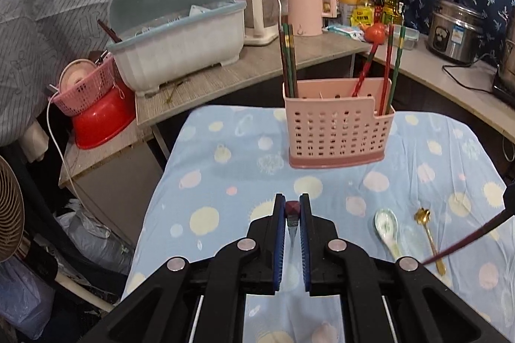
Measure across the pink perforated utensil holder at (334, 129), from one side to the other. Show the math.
True size ≈ 15.9 cm
Edges: (337, 79), (343, 166)
Size in pixels = √((343 - 337)² + (166 - 79)²) = 87 px
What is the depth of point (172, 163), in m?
0.422
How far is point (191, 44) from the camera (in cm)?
52.9
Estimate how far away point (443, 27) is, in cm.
71.8
